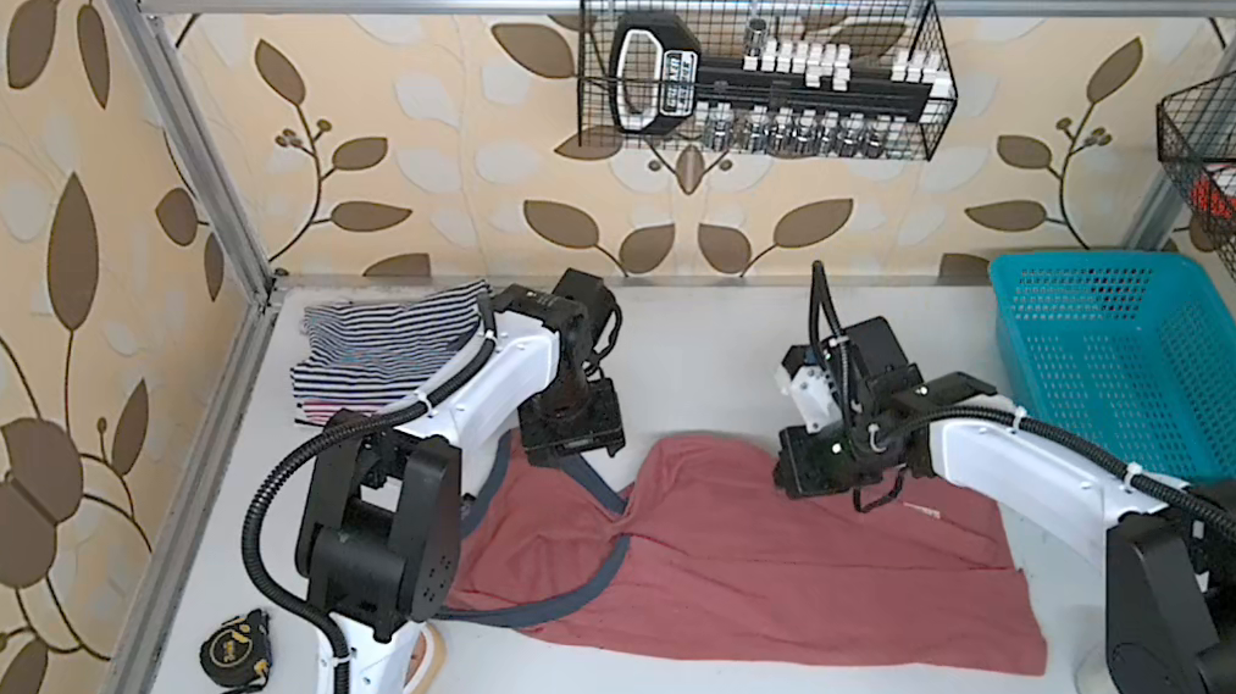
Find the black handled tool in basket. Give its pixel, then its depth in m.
(658, 73), 0.847 m
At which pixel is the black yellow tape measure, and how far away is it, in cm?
(239, 651), 87.5 cm
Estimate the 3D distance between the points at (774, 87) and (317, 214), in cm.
65.0
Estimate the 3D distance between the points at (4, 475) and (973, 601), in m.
0.93
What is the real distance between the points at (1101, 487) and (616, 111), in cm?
55.4
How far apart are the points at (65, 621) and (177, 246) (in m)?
0.45
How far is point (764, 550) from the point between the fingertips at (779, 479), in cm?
8.4
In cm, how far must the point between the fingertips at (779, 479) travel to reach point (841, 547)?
10.9
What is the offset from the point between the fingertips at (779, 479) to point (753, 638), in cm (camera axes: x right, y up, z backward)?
-3.2, -15.5, 4.0
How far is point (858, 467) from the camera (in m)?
0.80
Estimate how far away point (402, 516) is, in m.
0.57
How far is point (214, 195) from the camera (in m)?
1.12
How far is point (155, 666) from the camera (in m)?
0.91
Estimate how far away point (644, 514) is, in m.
0.99
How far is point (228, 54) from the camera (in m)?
1.01
